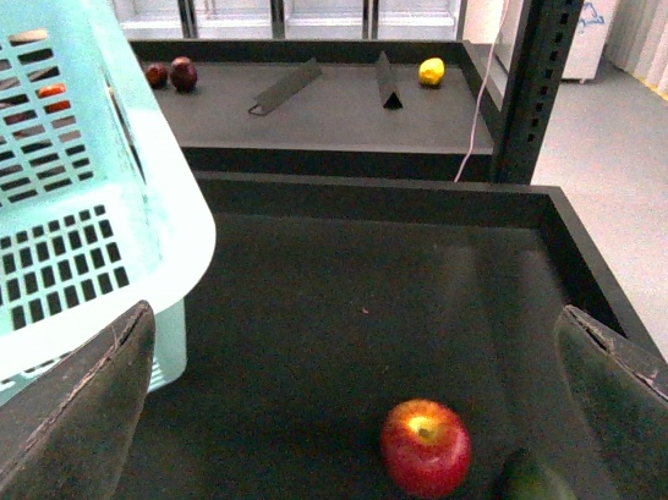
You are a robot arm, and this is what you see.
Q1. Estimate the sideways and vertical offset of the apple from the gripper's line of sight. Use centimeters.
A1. 8.9 right, then 32.4 down

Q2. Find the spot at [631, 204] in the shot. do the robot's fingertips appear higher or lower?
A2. lower

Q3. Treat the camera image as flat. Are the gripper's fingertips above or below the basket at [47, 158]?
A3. below

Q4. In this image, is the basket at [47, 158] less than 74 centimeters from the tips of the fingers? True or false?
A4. true

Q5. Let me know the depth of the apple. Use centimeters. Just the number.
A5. 42.8

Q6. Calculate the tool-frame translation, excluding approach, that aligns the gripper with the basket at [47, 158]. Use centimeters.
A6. 24.1 left, then 10.0 down

